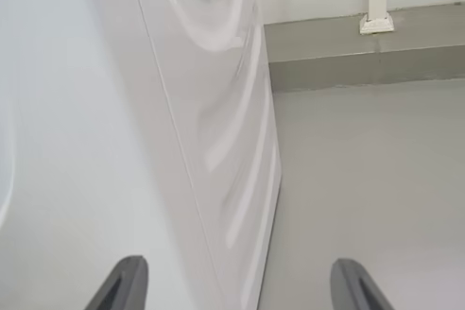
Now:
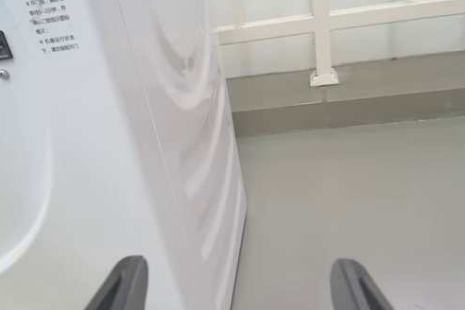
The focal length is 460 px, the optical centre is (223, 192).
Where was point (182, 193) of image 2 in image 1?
[201, 165]
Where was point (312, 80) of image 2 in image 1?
[363, 27]
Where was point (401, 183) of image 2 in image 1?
out of view
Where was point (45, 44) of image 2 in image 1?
out of view
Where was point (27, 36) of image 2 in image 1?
out of view
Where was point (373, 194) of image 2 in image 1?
[433, 164]
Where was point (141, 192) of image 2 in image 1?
[138, 167]
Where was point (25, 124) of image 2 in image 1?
out of view
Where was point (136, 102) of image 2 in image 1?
[131, 33]
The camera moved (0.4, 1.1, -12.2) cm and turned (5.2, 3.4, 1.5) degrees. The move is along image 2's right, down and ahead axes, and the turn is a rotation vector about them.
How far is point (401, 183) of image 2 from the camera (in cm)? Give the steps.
Match in image 1: out of view, so can't triangulate
Depth ≈ 86.1 cm
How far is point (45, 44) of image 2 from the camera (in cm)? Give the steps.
Match in image 1: out of view, so can't triangulate
Depth ≈ 32.8 cm
